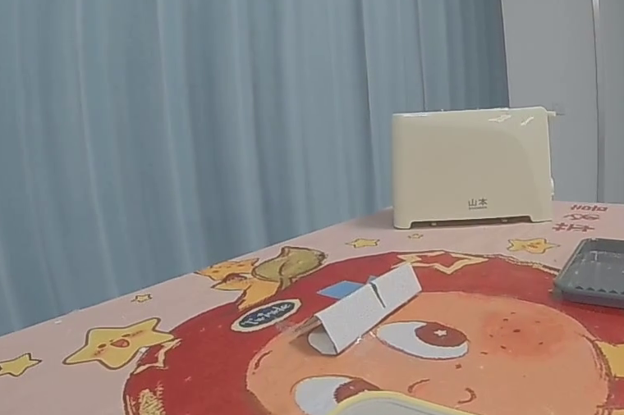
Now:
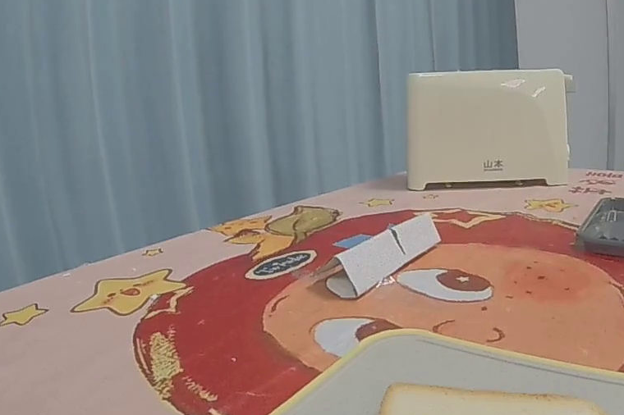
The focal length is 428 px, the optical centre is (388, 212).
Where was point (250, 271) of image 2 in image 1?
[235, 322]
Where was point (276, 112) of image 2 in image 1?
[266, 142]
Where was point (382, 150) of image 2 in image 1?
[372, 179]
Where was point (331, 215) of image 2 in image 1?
[316, 258]
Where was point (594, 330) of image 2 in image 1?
[563, 389]
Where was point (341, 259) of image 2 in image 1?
[321, 313]
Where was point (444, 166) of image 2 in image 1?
[429, 206]
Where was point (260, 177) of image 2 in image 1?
[251, 210]
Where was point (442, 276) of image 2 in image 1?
[420, 330]
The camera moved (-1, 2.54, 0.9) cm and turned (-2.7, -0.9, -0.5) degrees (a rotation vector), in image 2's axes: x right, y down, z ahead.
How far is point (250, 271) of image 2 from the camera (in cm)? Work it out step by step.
In image 1: (235, 322)
Lens distortion: too large to triangulate
Depth: about 31.6 cm
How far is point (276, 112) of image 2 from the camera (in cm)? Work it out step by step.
In image 1: (266, 142)
Lens distortion: small
Without the rotation = (266, 142) rotated by (2.7, 0.9, 0.5) degrees = (273, 120)
Parallax in y = 120 - 112 = 8 px, too small to triangulate
Depth: about 116.6 cm
